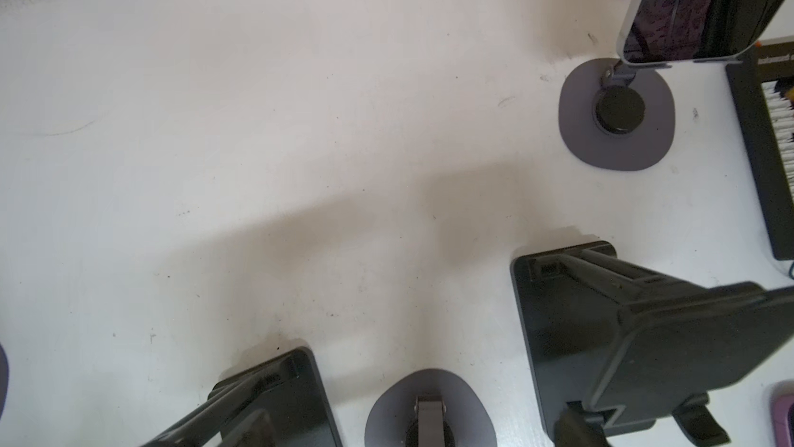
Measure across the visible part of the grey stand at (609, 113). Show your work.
Real size: about 8.2 cm
Endpoints: (559, 111), (674, 117)
Size in the image = sqrt((674 - 559)^2 + (117 - 111)^2) = 115 px
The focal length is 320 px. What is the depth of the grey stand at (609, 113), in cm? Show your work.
Distance = focal length * real size / size in the image = 320 * 8.2 / 115 = 22.8 cm
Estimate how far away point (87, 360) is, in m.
0.23
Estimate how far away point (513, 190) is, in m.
0.23
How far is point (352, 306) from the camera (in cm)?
22.6
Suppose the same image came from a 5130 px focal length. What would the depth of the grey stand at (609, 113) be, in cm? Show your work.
Distance = focal length * real size / size in the image = 5130 * 8.2 / 115 = 365.8 cm
